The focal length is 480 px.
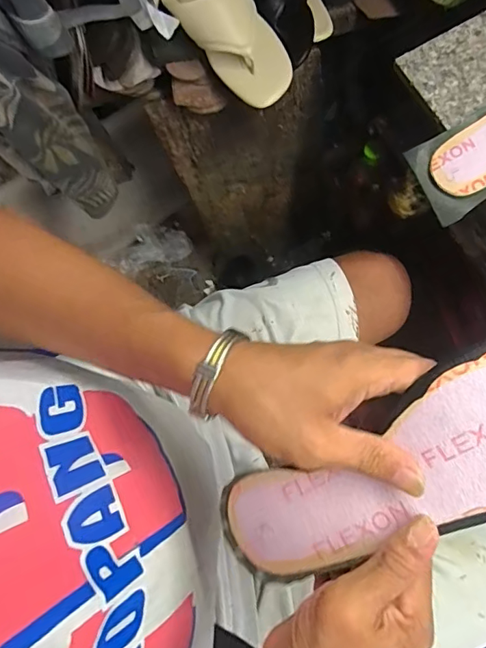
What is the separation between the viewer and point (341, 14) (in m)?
0.610

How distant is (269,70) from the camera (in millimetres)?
541

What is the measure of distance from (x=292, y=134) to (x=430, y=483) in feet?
1.990

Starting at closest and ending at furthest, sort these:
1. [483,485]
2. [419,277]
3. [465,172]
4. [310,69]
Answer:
[483,485] → [465,172] → [310,69] → [419,277]

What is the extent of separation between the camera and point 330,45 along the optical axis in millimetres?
992

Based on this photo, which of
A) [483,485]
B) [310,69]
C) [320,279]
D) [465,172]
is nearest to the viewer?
[483,485]

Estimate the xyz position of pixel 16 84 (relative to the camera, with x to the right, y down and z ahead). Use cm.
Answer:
(-22.9, -25.1, 51.1)

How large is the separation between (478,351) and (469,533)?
1.007ft

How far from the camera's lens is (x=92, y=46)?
1.888 feet

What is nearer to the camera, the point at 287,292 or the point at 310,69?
the point at 287,292

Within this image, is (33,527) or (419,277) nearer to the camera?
(33,527)

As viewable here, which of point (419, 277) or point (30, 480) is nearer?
point (30, 480)

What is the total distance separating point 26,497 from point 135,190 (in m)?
0.889

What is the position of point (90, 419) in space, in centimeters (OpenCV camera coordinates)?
(-10.0, 6.2, 35.9)

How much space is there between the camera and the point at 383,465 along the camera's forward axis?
28.5 cm

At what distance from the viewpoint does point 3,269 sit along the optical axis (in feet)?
1.107

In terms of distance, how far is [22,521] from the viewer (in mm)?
288

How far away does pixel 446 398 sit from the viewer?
0.274 metres

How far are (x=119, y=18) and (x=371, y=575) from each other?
60.0 centimetres

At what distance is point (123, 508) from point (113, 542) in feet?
0.073

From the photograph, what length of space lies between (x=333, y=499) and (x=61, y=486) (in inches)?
6.50

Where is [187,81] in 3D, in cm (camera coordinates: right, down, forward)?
(-6.5, -30.0, 57.5)

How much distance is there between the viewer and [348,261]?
1.779 ft
